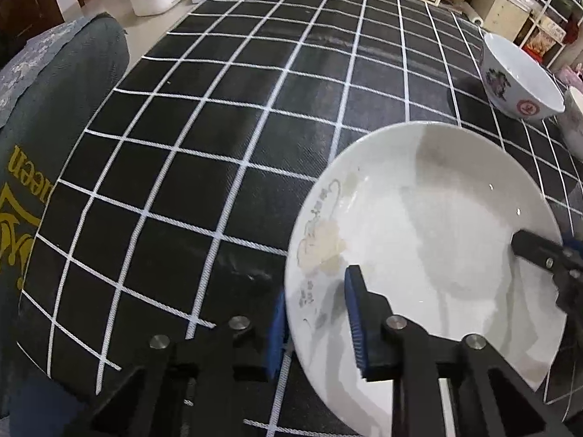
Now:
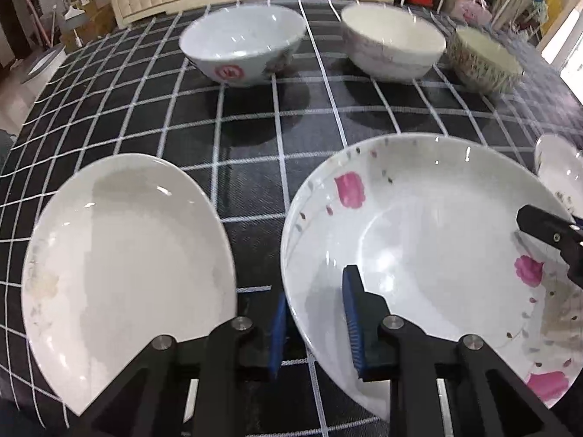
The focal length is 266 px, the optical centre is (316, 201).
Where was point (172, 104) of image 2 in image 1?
[455, 97]
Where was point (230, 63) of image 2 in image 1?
[537, 104]
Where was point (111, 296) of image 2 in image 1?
[443, 285]
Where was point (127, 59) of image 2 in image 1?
[363, 12]
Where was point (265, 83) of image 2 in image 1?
[518, 120]
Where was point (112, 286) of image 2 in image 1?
[446, 273]
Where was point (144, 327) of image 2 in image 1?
[476, 321]
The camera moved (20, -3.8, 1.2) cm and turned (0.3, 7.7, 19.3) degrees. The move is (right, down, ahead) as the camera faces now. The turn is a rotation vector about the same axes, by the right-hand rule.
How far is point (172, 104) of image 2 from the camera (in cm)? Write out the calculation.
Same point in image 1: (455, 97)
Lens distortion: too large to triangulate
Depth ≈ 21.4 cm
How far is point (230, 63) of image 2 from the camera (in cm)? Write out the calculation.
Same point in image 1: (537, 104)
Lens distortion: too large to triangulate
Depth ≈ 17.4 cm
